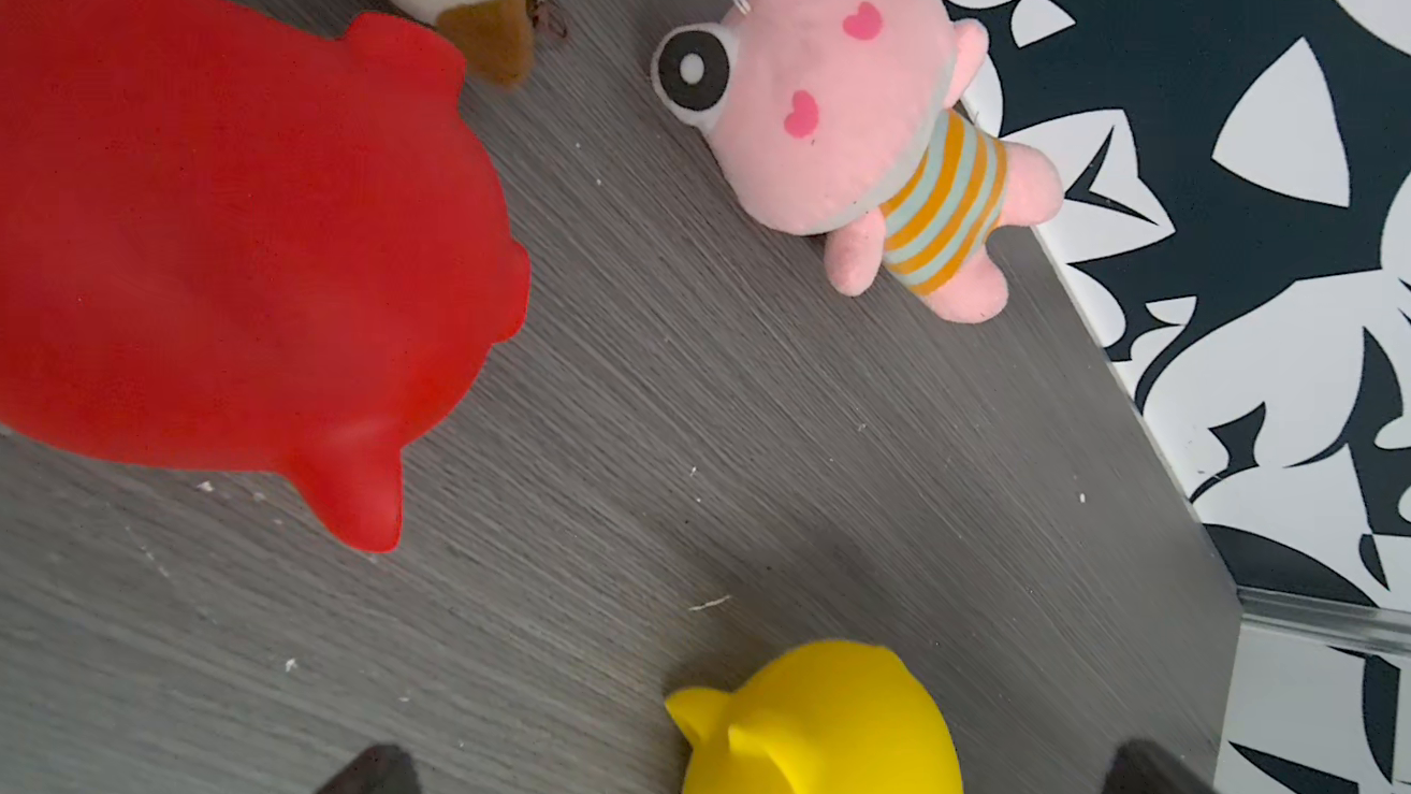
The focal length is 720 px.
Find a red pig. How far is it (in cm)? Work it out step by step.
Pixel: (177, 206)
Endpoints: (91, 457), (280, 23)
Size in pixels = √((280 - 91)² + (457 - 23)²) = 473 px
Physical size ≈ 8.7 cm
Distance = focal length · physical size / size in pixels = 720 · 8.7 / 473 = 13.2 cm
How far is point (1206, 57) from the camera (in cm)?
42.5
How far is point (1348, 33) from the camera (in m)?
0.385
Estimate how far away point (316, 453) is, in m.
0.154
